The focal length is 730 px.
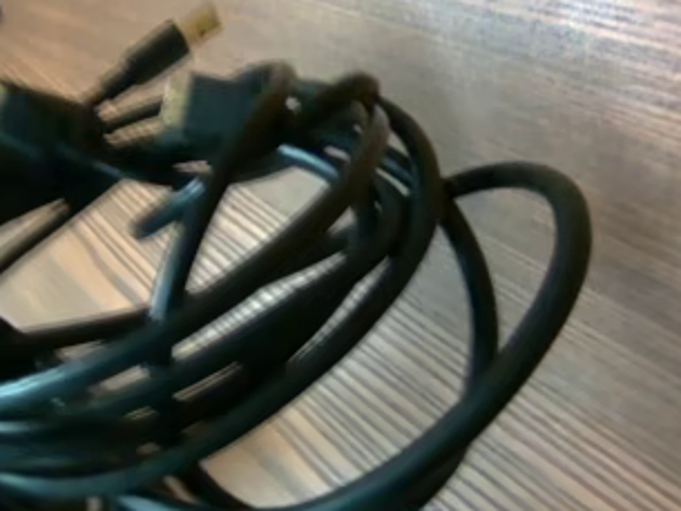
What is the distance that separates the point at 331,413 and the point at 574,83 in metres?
0.194

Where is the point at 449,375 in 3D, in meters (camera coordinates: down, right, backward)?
(0.052, 0.045, -0.324)

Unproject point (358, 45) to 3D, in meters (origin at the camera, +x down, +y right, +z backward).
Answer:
(-0.093, 0.006, -0.331)

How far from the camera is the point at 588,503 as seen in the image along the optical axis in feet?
0.955

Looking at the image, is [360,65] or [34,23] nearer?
[360,65]

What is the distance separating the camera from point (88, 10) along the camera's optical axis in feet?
1.563

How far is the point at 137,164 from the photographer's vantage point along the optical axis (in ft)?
0.680

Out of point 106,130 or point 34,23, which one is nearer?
point 106,130

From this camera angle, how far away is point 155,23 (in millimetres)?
428

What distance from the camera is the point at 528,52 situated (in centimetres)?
28.2

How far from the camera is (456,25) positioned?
29.9 centimetres

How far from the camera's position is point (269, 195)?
0.382 meters

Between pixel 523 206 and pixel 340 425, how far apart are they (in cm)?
14.8

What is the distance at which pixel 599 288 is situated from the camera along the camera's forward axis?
10.89 inches

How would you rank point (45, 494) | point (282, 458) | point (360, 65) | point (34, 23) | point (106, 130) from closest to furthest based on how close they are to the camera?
point (45, 494)
point (106, 130)
point (360, 65)
point (282, 458)
point (34, 23)

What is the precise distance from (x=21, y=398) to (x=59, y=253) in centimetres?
43.1

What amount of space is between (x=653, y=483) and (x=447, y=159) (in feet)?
0.460

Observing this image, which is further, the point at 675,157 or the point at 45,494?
the point at 675,157

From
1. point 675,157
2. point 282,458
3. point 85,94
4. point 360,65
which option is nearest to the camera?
point 675,157

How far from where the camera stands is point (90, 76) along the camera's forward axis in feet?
1.596

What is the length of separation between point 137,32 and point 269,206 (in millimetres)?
155

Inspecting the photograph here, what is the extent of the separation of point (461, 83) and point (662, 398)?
0.135m

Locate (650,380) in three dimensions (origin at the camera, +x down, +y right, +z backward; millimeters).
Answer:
(43, 104, -270)
